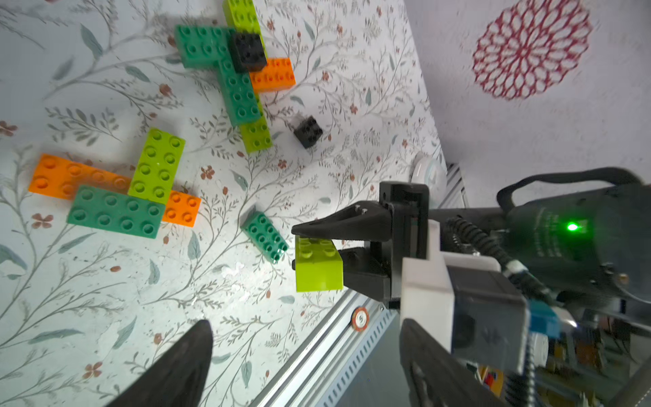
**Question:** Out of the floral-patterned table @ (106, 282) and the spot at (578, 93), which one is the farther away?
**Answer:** The more distant is the spot at (578, 93).

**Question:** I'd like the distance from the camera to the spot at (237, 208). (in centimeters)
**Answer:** 30.0 centimeters or so.

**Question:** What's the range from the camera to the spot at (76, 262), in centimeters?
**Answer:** About 21.7 centimeters from the camera.

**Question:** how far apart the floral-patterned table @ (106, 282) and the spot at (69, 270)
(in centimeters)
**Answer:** Roughly 3.0 centimeters in a straight line.

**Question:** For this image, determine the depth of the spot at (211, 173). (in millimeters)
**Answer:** Its depth is about 282 millimeters.

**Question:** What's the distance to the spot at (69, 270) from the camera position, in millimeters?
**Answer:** The spot at (69, 270) sits about 214 millimeters away.

